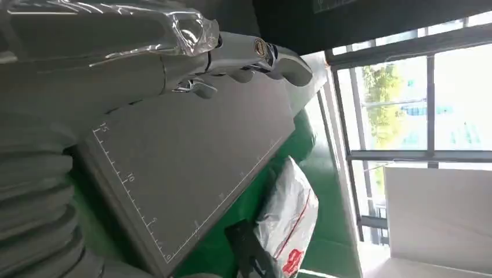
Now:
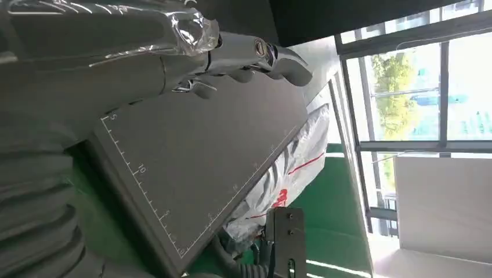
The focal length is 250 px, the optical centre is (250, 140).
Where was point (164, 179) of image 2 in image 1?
[152, 188]
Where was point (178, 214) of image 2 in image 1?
[165, 221]
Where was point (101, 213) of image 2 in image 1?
[90, 219]
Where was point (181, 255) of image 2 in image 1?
[168, 260]
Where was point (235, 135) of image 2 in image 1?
[222, 145]
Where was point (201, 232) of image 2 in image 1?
[188, 239]
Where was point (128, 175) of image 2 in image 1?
[117, 184]
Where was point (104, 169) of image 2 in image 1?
[94, 178]
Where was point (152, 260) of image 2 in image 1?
[139, 265]
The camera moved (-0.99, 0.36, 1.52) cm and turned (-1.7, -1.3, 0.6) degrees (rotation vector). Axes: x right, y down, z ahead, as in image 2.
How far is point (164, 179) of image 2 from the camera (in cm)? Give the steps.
Match in image 1: (152, 188)
Lens distortion: small
Corrected for the turn = (152, 188) rotated by (1.7, 1.3, -0.6) degrees = (159, 181)
Disparity in x = 159 - 164 = -5 px, too small to triangulate
Depth by eye ~ 23.9 cm
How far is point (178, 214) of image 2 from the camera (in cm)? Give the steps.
Match in image 1: (165, 221)
Lens distortion: small
Corrected for the turn = (165, 221) rotated by (1.7, 1.3, -0.6) degrees = (173, 213)
Disparity in x = 173 - 178 = -5 px, too small to triangulate
Depth by eye ~ 25.1 cm
